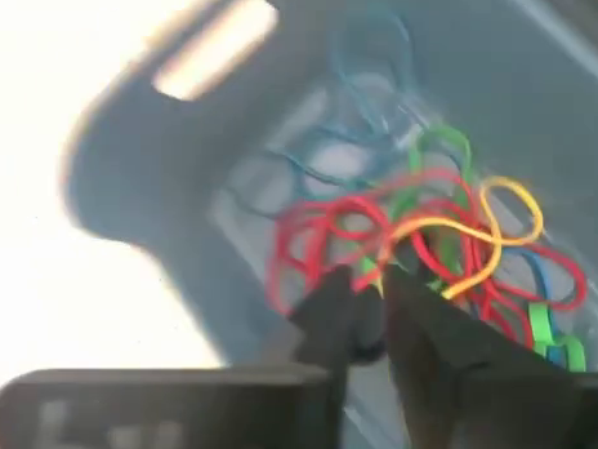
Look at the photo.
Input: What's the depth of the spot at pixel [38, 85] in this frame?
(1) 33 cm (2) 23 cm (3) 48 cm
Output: 2
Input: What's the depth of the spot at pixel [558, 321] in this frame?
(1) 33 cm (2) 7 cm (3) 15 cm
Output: 3
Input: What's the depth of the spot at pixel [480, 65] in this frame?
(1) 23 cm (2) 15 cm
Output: 2
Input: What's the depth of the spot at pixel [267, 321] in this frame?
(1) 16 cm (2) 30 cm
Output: 1
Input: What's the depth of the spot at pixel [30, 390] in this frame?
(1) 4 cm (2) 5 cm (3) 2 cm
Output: 1
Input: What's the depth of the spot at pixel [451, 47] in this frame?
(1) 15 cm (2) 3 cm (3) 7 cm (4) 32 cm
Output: 1
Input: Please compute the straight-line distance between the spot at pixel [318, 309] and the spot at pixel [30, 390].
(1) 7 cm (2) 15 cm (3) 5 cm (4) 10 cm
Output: 3
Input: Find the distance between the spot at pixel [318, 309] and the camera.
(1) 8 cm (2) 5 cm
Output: 1
